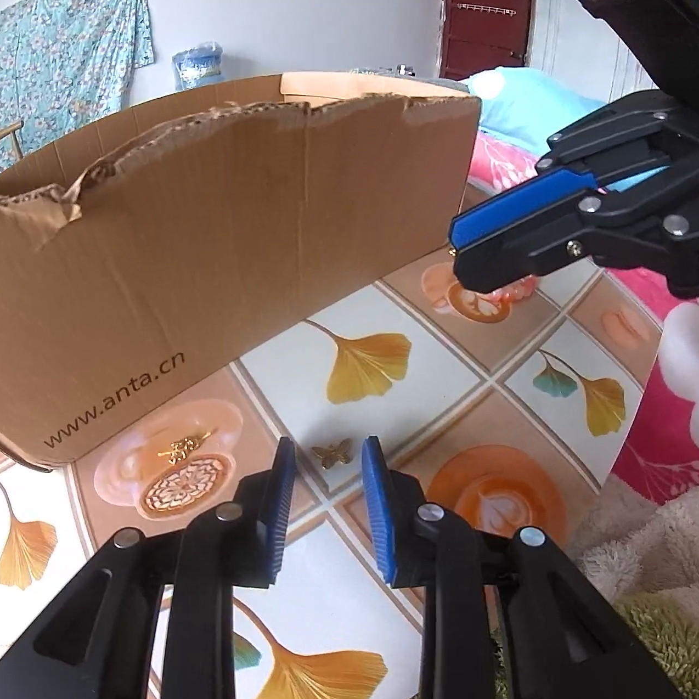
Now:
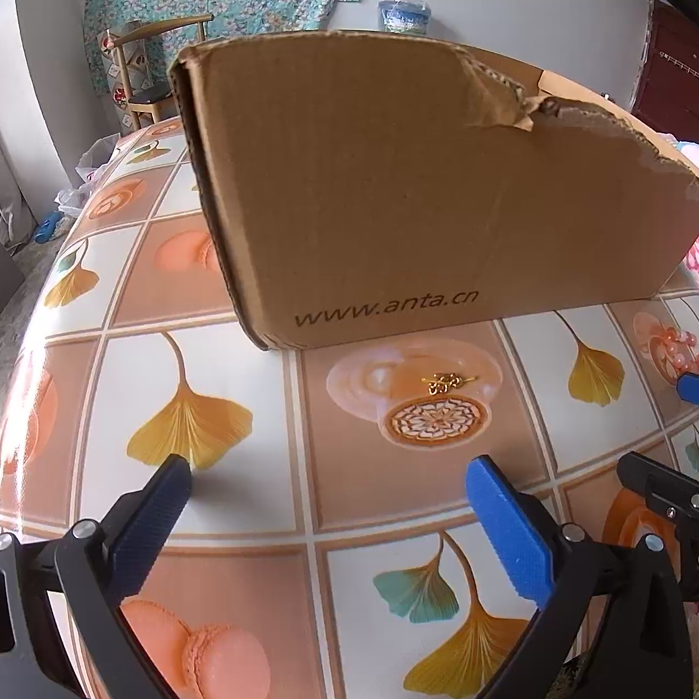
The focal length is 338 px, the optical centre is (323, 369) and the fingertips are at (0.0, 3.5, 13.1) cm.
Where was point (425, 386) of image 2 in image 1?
[165, 459]
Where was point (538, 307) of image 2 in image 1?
[280, 326]
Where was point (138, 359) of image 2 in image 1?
out of view
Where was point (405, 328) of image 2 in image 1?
[142, 410]
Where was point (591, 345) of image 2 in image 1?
[355, 336]
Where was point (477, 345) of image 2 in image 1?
[214, 397]
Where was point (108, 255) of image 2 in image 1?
out of view
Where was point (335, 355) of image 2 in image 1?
[97, 457]
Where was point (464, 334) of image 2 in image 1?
[201, 391]
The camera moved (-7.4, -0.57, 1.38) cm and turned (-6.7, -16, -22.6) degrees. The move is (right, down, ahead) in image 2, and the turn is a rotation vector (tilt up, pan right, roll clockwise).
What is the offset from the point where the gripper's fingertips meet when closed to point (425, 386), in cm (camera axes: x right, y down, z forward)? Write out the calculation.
Match in image 1: (165, 459)
Lens distortion: too large to triangulate
Estimated depth: about 12.9 cm
Right of the camera = (x - centre x) * depth / focal length = (425 - 323) * 12.9 / 338 = 3.9 cm
Down from the camera = (y - centre y) * depth / focal length = (386 - 369) * 12.9 / 338 = 0.6 cm
From the fingertips = (right, down, depth) - fingertips = (3.9, 0.6, 12.9) - (0.0, 3.5, 13.1) = (3.9, -2.9, -0.2) cm
Would closing now pinch that exact spot? no
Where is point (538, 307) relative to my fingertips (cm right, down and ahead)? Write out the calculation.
Match in image 1: (280, 326)
Lens distortion: too large to triangulate
Estimated depth: about 14.3 cm
Right of the camera: about 10.8 cm
Down from the camera: about -3.1 cm
From the fingertips = (right, down, depth) - fingertips = (10.8, -3.1, 14.3) - (0.0, 3.5, 13.1) = (10.8, -6.6, 1.2) cm
Would closing now pinch that exact spot? no
